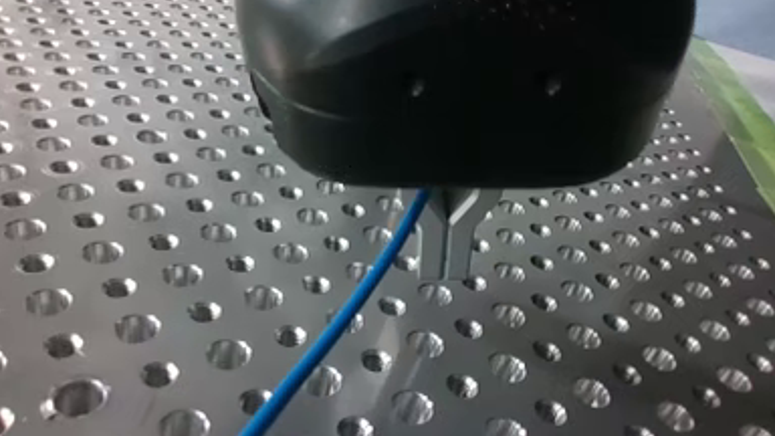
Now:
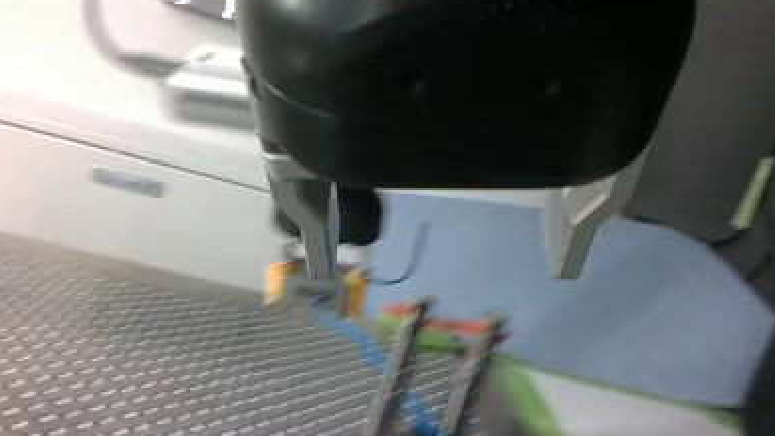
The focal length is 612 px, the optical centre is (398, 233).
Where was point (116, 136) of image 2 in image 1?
out of view
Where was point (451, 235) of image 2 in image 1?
out of view
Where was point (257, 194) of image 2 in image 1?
out of view
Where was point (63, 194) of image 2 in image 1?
out of view
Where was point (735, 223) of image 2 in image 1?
out of view
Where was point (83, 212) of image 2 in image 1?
out of view
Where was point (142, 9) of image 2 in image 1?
out of view
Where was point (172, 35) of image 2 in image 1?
out of view
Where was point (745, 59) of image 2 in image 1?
out of view
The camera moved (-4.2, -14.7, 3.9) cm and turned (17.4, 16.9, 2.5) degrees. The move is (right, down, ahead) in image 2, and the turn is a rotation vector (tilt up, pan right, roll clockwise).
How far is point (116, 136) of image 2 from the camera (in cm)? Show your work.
In image 1: out of view, so can't triangulate
Estimated depth ~ 108.8 cm
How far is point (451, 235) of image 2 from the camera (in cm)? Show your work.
In image 1: out of view, so can't triangulate
Estimated depth ~ 99.4 cm
